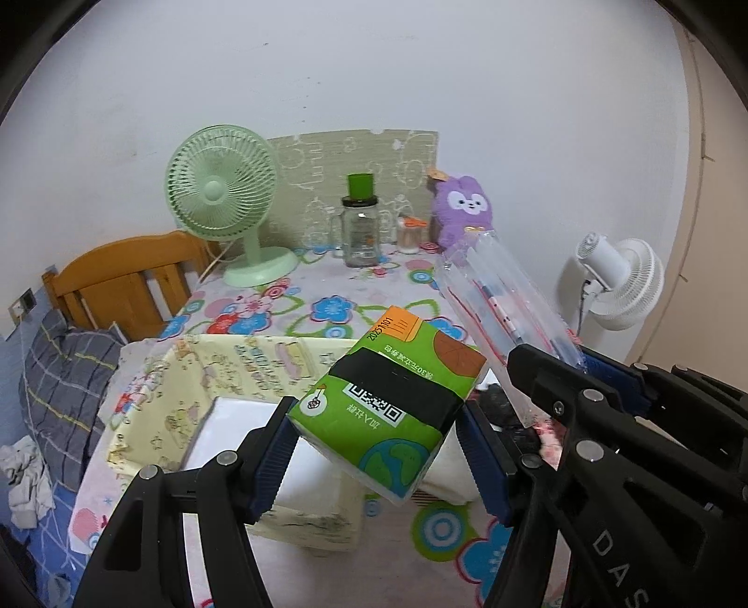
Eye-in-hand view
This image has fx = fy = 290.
Question: need width of the green tissue pack
(in centimetres) Roughly is fine.
Answer: Somewhere near 5 centimetres.

Question: Compute the depth of the green lid in camera coordinates. (in centimetres) Roughly is fine.
Answer: Depth: 49 centimetres.

Question: Straight-line distance, the purple plush bunny near 461,203 to the green lid near 359,182, in centimetres? Roughly is fine.
Answer: Close to 22 centimetres.

Question: Camera distance of the green fan, in centimetres? Roughly is fine.
Answer: I'd estimate 37 centimetres.

